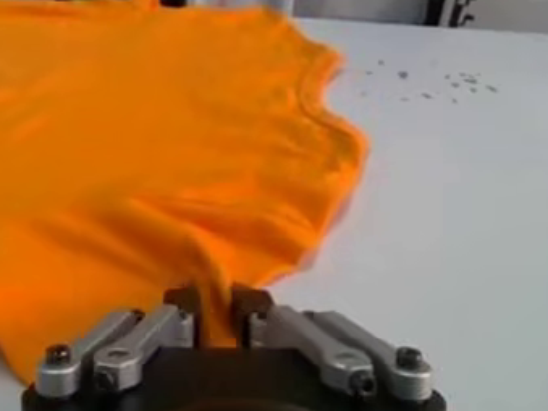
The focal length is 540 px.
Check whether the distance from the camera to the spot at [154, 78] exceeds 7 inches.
Yes

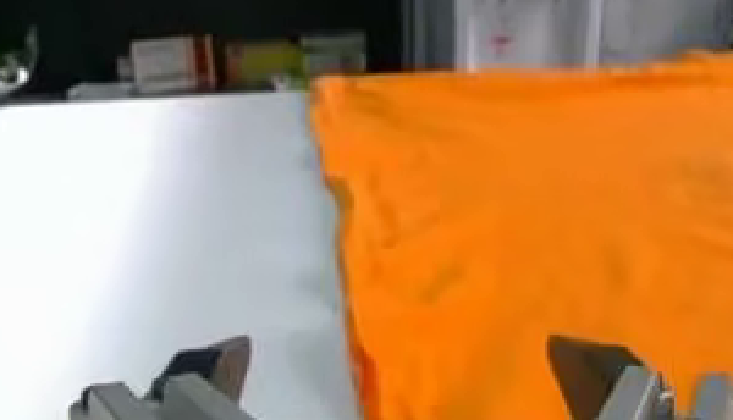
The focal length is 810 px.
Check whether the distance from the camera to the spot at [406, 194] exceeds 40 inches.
No

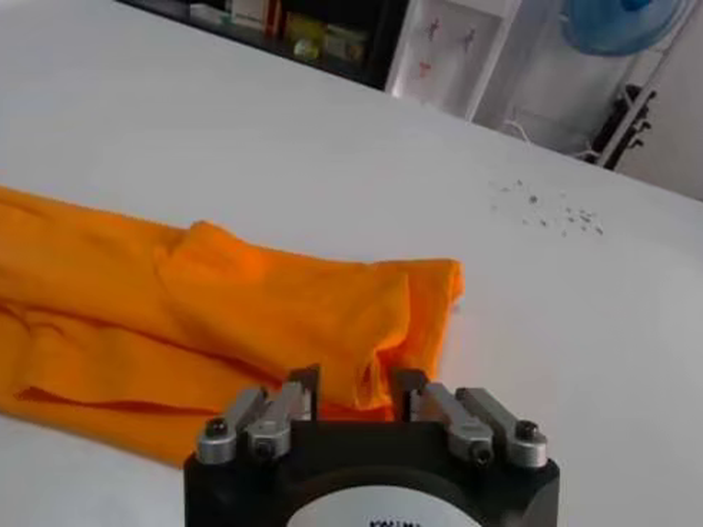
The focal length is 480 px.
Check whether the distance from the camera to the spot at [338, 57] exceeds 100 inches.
No

